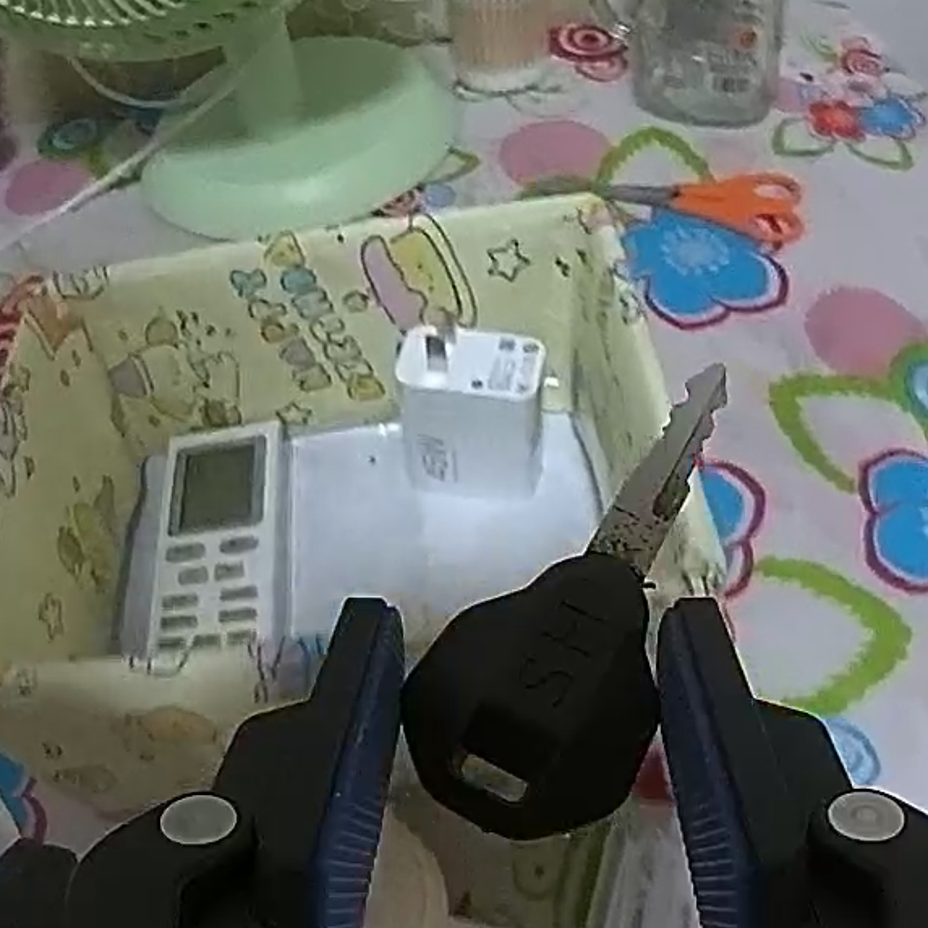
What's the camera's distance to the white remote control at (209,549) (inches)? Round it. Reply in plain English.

From the lens, the white remote control at (209,549) is about 13 inches away.

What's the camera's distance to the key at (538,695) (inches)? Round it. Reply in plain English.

From the lens, the key at (538,695) is about 5 inches away.

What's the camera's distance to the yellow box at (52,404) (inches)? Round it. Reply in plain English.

From the lens, the yellow box at (52,404) is about 12 inches away.

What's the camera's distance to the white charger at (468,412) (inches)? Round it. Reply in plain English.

From the lens, the white charger at (468,412) is about 13 inches away.

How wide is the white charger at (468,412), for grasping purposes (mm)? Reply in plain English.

The white charger at (468,412) is roughly 47 millimeters across.

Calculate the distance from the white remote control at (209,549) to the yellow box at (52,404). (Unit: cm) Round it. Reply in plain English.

The segment joining the white remote control at (209,549) and the yellow box at (52,404) has a length of 7 centimeters.

